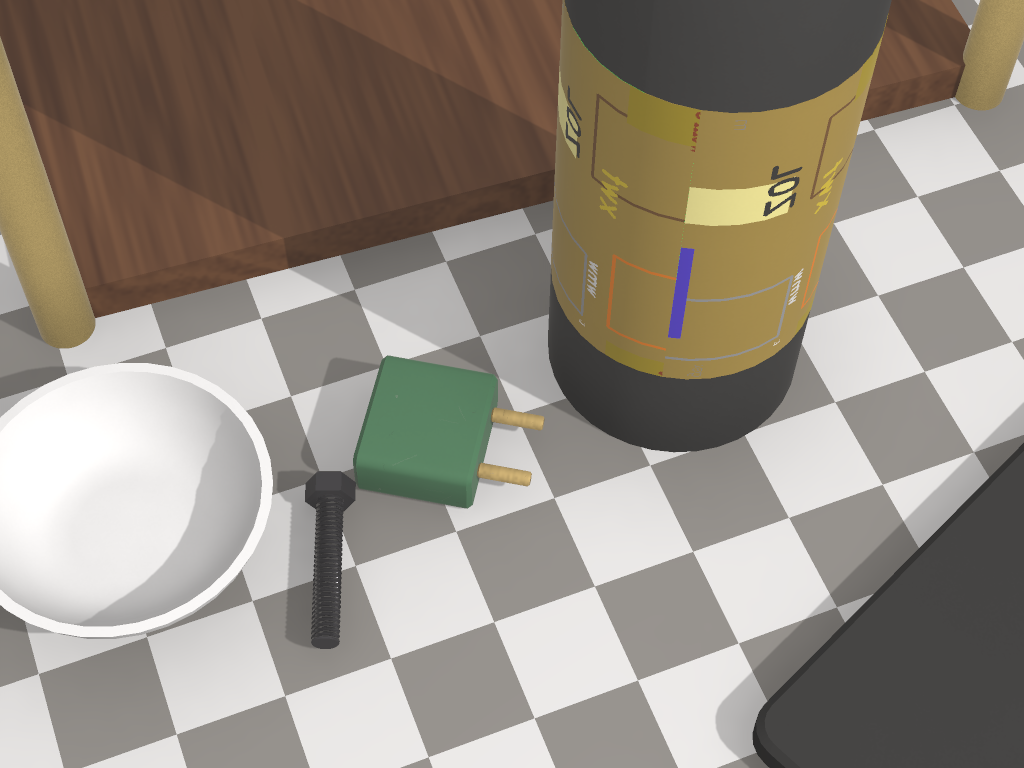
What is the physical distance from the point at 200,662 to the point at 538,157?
0.19 m

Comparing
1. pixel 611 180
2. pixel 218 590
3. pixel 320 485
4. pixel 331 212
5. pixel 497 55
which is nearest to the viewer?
pixel 611 180

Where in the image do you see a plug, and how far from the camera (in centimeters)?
[433, 433], 50.3 centimeters

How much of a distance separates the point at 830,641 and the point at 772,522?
0.147 feet

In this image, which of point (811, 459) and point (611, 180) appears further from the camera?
point (811, 459)

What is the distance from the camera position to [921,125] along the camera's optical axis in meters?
0.59

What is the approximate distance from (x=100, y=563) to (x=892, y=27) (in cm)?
31.1

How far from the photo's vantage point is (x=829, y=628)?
0.49 meters

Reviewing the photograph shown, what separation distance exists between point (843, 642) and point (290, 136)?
235 mm

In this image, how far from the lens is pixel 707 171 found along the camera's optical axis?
412 millimetres

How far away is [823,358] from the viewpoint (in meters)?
0.54

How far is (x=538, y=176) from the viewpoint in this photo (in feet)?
1.83

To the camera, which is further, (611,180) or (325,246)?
(325,246)

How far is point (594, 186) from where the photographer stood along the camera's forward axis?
1.437ft

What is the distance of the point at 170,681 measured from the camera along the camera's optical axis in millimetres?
481

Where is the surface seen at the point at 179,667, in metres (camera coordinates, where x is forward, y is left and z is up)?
(0.483, 0.091, -0.077)

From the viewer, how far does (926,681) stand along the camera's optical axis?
1.541ft

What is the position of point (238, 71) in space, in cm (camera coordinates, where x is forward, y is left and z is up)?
(57.9, 8.9, 10.2)
